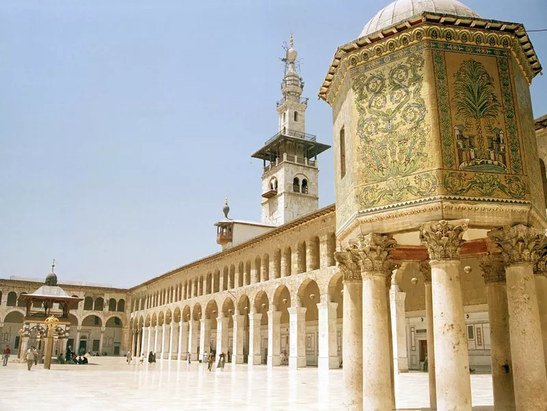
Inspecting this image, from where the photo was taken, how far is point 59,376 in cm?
2062

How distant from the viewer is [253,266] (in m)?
32.2

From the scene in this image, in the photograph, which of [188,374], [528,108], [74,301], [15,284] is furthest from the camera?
[15,284]

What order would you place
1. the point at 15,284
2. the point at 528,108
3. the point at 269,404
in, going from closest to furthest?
the point at 528,108, the point at 269,404, the point at 15,284

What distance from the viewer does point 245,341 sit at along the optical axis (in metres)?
40.3

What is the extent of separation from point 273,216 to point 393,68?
41.7 m

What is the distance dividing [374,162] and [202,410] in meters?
5.57

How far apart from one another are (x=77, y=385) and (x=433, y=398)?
11.8 metres

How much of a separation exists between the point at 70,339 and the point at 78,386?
4623 centimetres

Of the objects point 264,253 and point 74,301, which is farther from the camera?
point 74,301

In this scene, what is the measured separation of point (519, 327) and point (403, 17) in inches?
191

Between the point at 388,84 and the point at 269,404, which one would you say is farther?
the point at 269,404

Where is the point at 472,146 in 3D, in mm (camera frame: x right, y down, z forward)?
(2664, -790, 7023)

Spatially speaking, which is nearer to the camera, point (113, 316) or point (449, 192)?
point (449, 192)

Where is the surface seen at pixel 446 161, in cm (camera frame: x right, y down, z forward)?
(226, -58, 687)

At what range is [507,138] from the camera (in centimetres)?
721

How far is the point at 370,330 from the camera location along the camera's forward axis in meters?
7.07

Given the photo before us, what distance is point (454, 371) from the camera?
6.20 m

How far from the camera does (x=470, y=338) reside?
23.0 metres

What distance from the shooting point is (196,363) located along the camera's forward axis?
35531 mm

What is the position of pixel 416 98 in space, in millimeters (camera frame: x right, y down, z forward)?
(1962, -1466, 7199)

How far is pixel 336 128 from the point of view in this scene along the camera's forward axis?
9062 millimetres

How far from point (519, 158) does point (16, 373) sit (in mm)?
21787
